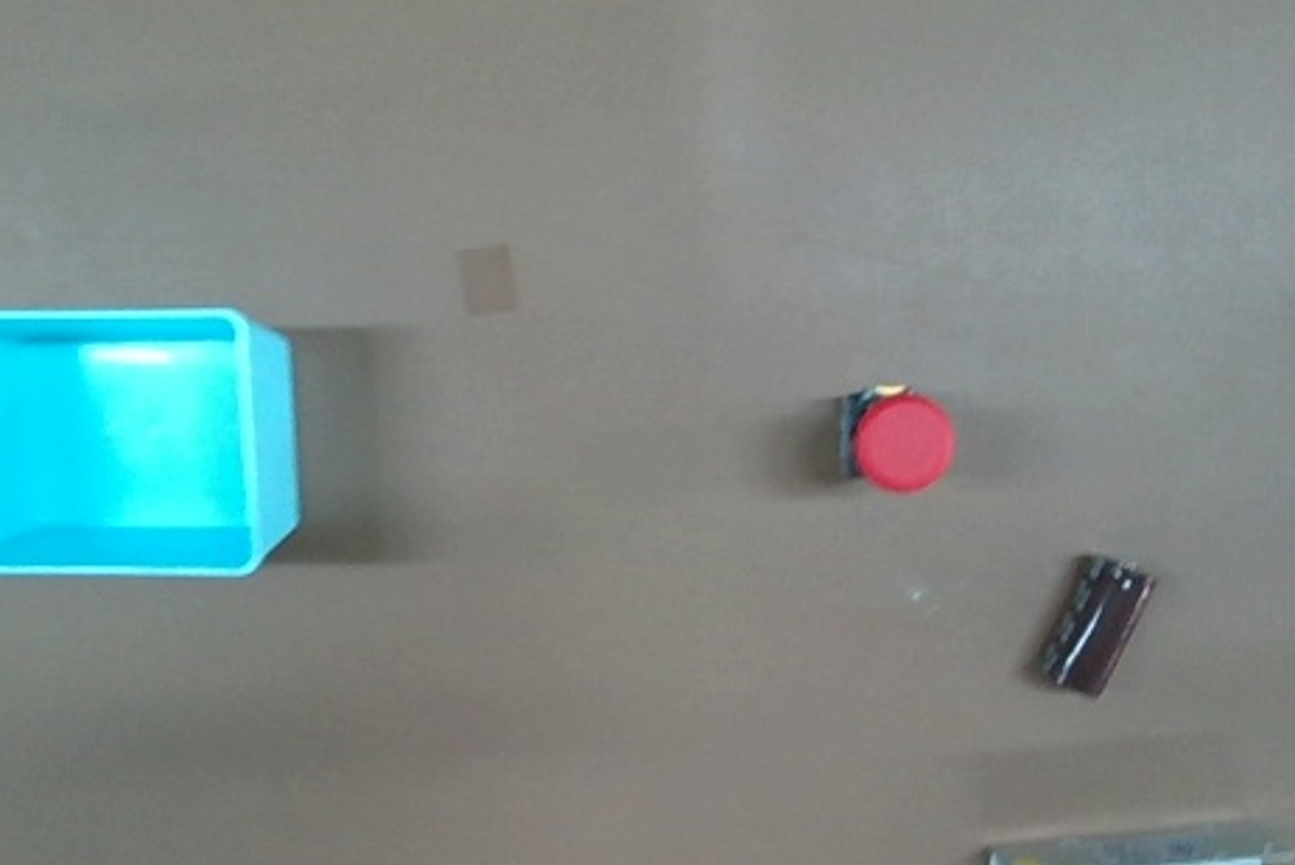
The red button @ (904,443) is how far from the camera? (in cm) I'd say 42.2cm.
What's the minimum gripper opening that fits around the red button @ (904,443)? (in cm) Around 4.0cm across.
